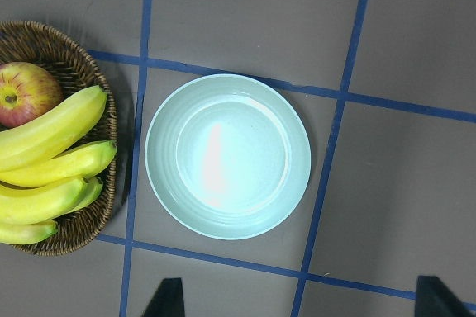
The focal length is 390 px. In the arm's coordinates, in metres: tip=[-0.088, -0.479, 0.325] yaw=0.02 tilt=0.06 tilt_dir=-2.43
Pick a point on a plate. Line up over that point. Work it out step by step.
Plate: pixel (228, 149)
Spot straight below the gripper: (299, 159)
Error right in the image ≈ -0.085 m
Error up in the image ≈ 0.013 m
Image right, in the arm's axes = (cos(yaw), sin(yaw)) = (cos(0.02), sin(0.02)) = (1.000, 0.020)
Image up, in the arm's axes = (-sin(yaw), cos(yaw)) = (-0.020, 1.000)
Move = error right · image right + error up · image up = -0.085 · (1.000, 0.020) + 0.013 · (-0.020, 1.000) = (-0.085, 0.011) m
Target = tip + move = (-0.088, -0.479) + (-0.085, 0.011) = (-0.173, -0.468) m
Length of the move = √((-0.085)² + 0.011²) = 0.086 m
Lined up before moving (within 0.02 m)? 0.086 ≥ 0.02, so no
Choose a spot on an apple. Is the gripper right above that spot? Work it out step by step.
Apple: pixel (30, 91)
Spot straight below the gripper: (299, 159)
Error right in the image ≈ -0.282 m
Error up in the image ≈ 0.085 m
Image right, in the arm's axes = (cos(yaw), sin(yaw)) = (cos(0.02), sin(0.02)) = (1.000, 0.020)
Image up, in the arm's axes = (-sin(yaw), cos(yaw)) = (-0.020, 1.000)
Move = error right · image right + error up · image up = -0.282 · (1.000, 0.020) + 0.085 · (-0.020, 1.000) = (-0.284, 0.079) m
Target = tip + move = (-0.088, -0.479) + (-0.284, 0.079) = (-0.372, -0.400) m
Length of the move = √((-0.284)² + 0.079²) = 0.295 m
Lined up (within 0.02 m)? 0.295 ≥ 0.02, so no
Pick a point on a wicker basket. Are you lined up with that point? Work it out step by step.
Wicker basket: pixel (35, 43)
Spot straight below the gripper: (299, 159)
Error right in the image ≈ -0.299 m
Error up in the image ≈ 0.138 m
Image right, in the arm's axes = (cos(yaw), sin(yaw)) = (cos(0.02), sin(0.02)) = (1.000, 0.020)
Image up, in the arm's axes = (-sin(yaw), cos(yaw)) = (-0.020, 1.000)
Move = error right · image right + error up · image up = -0.299 · (1.000, 0.020) + 0.138 · (-0.020, 1.000) = (-0.302, 0.132) m
Target = tip + move = (-0.088, -0.479) + (-0.302, 0.132) = (-0.390, -0.347) m
Length of the move = √((-0.302)² + 0.132²) = 0.330 m
Lined up (within 0.02 m)? 0.330 ≥ 0.02, so no
